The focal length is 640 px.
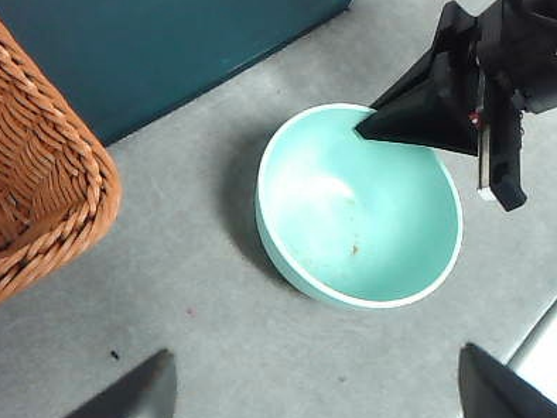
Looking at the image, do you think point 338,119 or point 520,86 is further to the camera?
point 338,119

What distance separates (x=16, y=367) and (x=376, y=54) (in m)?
0.32

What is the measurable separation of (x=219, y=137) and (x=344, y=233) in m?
0.10

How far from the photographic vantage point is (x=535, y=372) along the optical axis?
394 mm

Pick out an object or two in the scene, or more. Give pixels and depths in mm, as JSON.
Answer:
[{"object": "bowl", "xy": [354, 212], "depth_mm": 405}]

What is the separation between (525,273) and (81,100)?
0.30 meters

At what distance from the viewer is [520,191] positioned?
0.30 metres

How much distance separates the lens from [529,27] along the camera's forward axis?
29.1 centimetres

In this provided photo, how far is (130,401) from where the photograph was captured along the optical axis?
0.10 metres

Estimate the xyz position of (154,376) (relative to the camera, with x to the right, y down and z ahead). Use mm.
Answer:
(-21, 28, 109)

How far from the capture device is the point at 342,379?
14.02 inches

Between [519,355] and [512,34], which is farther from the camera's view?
[519,355]

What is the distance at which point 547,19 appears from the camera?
27.9 cm

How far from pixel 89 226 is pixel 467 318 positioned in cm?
23.9

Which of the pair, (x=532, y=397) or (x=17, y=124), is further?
(x=17, y=124)

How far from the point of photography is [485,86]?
0.32 m

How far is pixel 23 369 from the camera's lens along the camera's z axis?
31.1 cm

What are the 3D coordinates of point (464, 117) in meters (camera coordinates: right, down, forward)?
(0.096, -0.047, 0.326)
